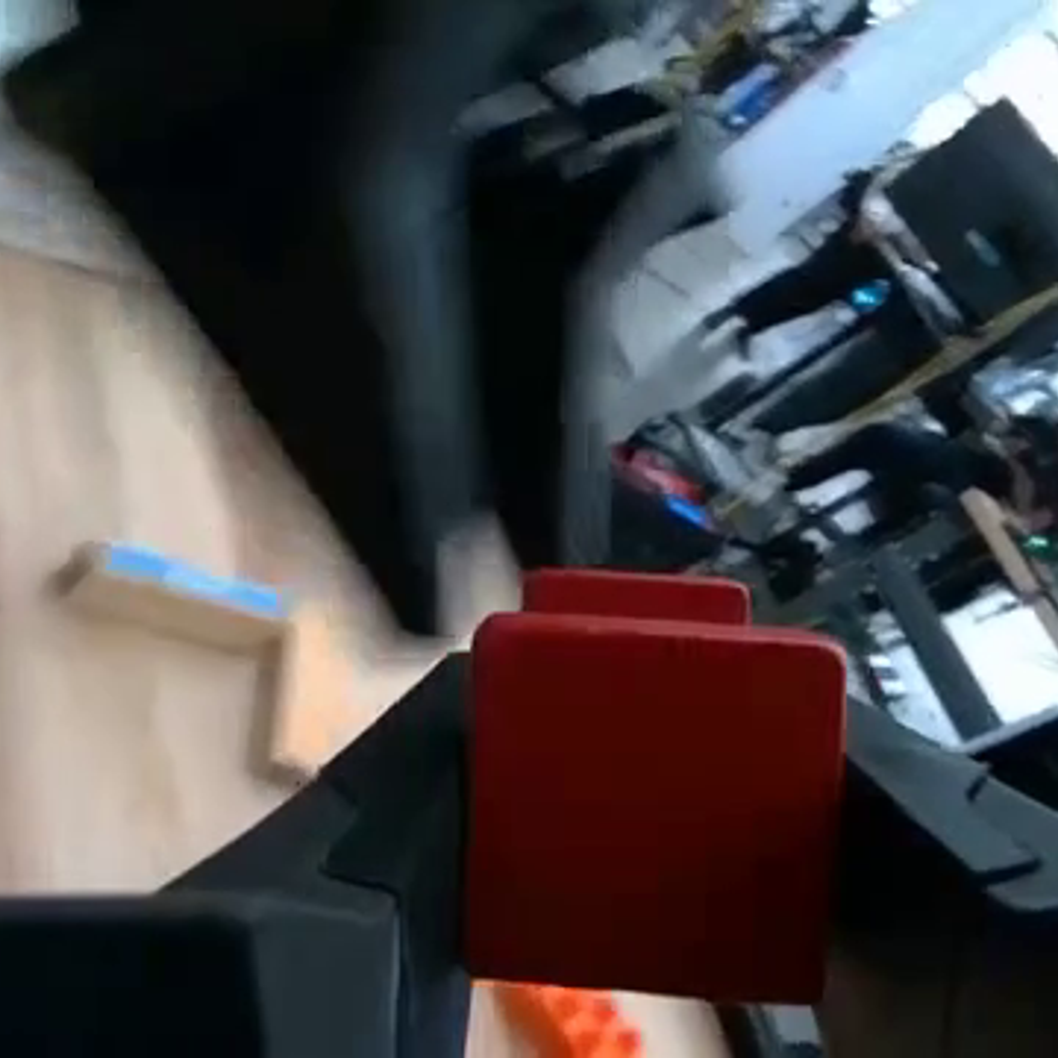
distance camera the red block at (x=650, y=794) 80 mm from the camera.
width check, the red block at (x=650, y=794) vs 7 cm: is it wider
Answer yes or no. no
